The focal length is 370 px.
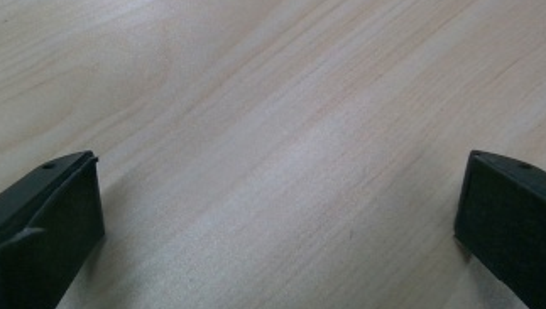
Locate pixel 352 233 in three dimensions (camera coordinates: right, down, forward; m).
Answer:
(0.022, 0.022, 0.107)

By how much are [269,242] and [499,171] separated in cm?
5.8

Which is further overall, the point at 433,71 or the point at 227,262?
the point at 433,71

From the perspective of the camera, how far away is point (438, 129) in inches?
4.80

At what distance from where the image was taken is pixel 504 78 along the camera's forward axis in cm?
13.0

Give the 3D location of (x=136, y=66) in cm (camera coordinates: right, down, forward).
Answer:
(-4.7, -3.0, 12.2)

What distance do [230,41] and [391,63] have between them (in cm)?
5.7

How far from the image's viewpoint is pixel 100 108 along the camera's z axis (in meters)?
0.12

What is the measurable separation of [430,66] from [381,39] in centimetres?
1.9

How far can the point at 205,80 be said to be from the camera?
0.401 ft

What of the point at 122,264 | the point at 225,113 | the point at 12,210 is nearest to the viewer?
the point at 12,210

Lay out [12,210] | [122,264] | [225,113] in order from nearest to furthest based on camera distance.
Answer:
[12,210]
[122,264]
[225,113]

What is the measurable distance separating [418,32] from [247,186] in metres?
0.09

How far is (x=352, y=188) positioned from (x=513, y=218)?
0.04 metres

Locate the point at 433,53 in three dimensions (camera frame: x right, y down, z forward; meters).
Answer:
(0.056, -0.036, 0.133)

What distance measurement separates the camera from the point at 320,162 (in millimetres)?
115

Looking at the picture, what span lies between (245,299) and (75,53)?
0.329 feet

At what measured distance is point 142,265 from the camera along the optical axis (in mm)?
98

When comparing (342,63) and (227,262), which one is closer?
(227,262)

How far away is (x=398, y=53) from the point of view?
0.13 metres

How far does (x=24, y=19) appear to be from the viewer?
0.13 m

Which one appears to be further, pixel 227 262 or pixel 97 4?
pixel 97 4

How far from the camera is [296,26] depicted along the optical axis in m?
0.14
